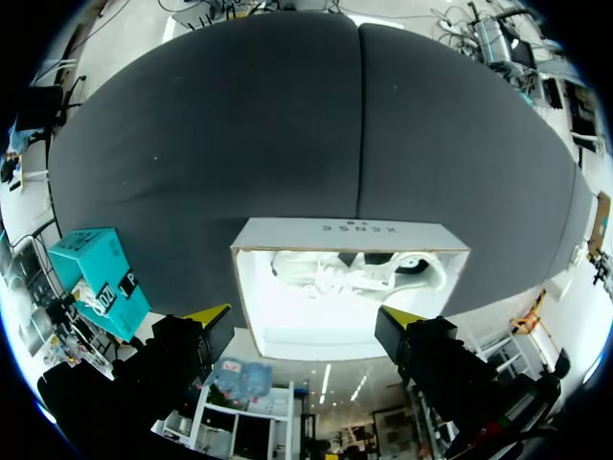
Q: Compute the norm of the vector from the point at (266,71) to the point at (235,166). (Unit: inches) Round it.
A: approx. 7 in
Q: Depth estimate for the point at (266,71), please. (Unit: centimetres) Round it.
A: approx. 24 cm
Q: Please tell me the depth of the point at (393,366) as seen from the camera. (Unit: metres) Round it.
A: approx. 2.07 m
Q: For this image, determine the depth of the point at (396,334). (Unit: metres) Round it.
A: approx. 0.09 m
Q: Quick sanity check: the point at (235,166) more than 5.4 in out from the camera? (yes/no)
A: yes
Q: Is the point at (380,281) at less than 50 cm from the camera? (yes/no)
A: yes
